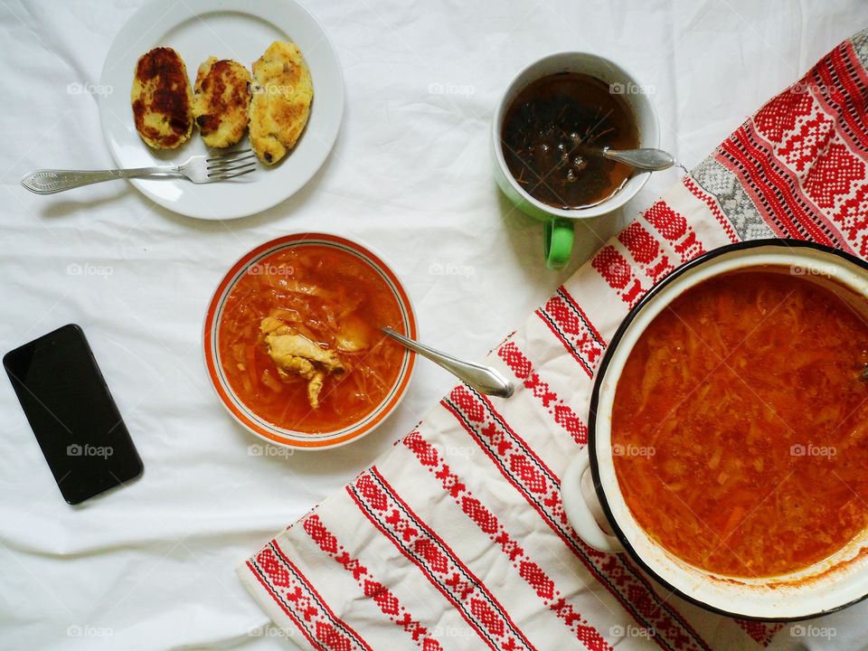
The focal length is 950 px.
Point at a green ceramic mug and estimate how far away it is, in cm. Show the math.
Position in the image: (612, 203)
Edges: (547, 263), (596, 55)
Size in pixels = √((596 - 547)² + (263 - 55)²) = 214 px
Real size ≈ 17.2 cm
Depth = focal length · real size / size in pixels = 950 · 17.2 / 214 = 76.4 cm
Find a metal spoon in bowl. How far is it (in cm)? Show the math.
Position in the image: (460, 368)
Edges: (380, 329), (512, 392)
Size in pixels = √((512 - 380)² + (392 - 329)²) = 146 px
Real size ≈ 11.5 cm
Depth = focal length · real size / size in pixels = 950 · 11.5 / 146 = 74.8 cm
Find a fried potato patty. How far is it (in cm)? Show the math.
Position in the image: (279, 101)
Edges: (271, 164), (287, 42)
Size in pixels = √((287 - 271)² + (164 - 42)²) = 123 px
Real size ≈ 10.6 cm
Depth = focal length · real size / size in pixels = 950 · 10.6 / 123 = 81.9 cm
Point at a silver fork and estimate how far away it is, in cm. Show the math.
Position in the image: (185, 169)
Edges: (21, 183), (254, 162)
Size in pixels = √((254 - 21)² + (183 - 162)²) = 234 px
Real size ≈ 20.3 cm
Depth = focal length · real size / size in pixels = 950 · 20.3 / 234 = 82.4 cm
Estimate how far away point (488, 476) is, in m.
0.80
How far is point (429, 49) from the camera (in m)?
0.85
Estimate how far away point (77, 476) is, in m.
0.84
